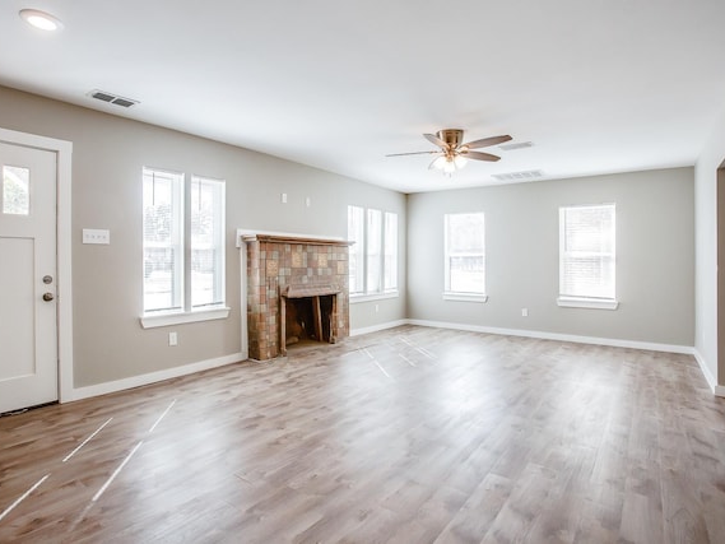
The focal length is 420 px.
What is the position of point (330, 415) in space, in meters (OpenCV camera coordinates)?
(-0.25, 1.13, 3.30)

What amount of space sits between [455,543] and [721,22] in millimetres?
3049

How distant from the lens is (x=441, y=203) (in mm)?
7772

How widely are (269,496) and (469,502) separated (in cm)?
102

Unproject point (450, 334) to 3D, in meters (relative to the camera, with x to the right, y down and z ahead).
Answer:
(1.44, 1.03, 7.00)

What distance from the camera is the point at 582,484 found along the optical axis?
2.34 metres

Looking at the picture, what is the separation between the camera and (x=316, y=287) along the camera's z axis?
5.80 meters

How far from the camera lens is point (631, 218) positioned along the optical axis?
613 cm

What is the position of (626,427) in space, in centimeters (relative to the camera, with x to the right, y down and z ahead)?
(194, 115, 318)

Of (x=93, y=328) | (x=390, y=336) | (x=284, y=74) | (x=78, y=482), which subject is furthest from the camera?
(x=390, y=336)

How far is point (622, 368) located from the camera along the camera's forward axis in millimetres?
4922

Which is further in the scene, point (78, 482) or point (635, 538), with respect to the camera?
point (78, 482)

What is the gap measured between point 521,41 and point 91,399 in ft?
14.1

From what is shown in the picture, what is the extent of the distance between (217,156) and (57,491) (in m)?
3.55

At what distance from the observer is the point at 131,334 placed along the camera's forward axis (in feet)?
13.0

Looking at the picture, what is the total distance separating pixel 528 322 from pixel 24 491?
21.6ft

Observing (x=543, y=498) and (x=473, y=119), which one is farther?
(x=473, y=119)

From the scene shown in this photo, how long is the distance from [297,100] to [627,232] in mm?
5159

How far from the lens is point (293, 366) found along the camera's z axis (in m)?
4.79

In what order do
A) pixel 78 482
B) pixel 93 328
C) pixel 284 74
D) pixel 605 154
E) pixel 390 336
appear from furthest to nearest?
pixel 390 336 > pixel 605 154 > pixel 93 328 > pixel 284 74 > pixel 78 482

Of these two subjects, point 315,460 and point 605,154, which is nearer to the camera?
point 315,460

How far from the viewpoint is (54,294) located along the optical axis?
3456mm

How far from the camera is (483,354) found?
5.51 m
